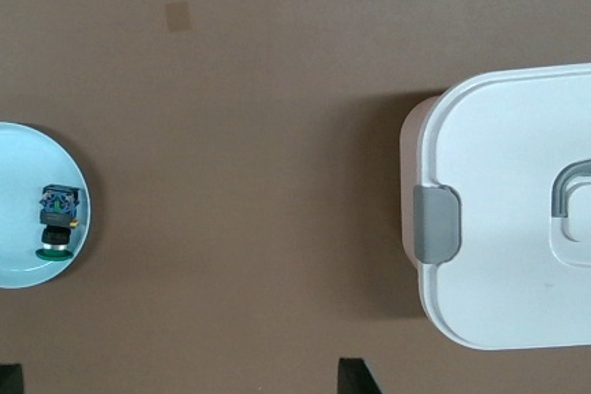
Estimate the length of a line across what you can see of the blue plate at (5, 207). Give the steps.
Real size ≈ 18.4 cm
Edges: (5, 122), (5, 287)
Apparent size = 287 - 122 = 165 px
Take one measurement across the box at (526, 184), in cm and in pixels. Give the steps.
Real size ≈ 23.6 cm
Edges: (524, 70), (530, 347)
Apparent size = √((530 - 524)² + (347 - 70)²) = 277 px
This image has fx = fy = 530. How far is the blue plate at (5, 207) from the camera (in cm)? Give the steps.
Distance = focal length × real size / apparent size = 530 × 18.4 / 165 = 59.1 cm
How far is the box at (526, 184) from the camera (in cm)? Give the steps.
Distance = focal length × real size / apparent size = 530 × 23.6 / 277 = 45.2 cm
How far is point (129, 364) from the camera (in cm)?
62.0
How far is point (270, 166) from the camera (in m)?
0.580
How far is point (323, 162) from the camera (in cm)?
57.9
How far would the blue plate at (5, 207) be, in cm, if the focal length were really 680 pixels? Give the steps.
Distance = focal length × real size / apparent size = 680 × 18.4 / 165 = 75.8 cm
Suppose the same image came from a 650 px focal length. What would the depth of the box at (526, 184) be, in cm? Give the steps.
Distance = focal length × real size / apparent size = 650 × 23.6 / 277 = 55.4 cm
